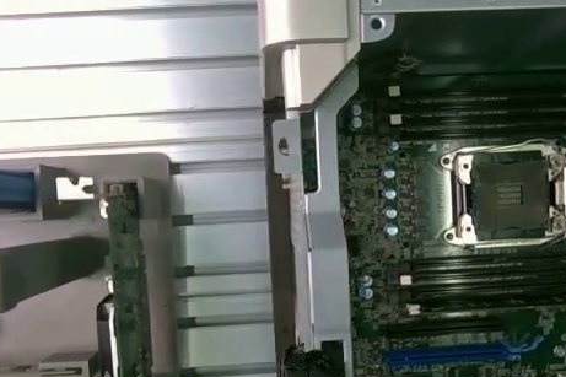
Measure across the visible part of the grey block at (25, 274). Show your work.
True span ≈ 2.8 cm
Endpoints: (21, 246), (29, 298)
Span in the image = √((29 − 21)² + (298 − 246)²) = 53 px
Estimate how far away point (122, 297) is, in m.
0.300
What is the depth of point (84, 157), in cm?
36.5
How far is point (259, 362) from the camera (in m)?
0.378
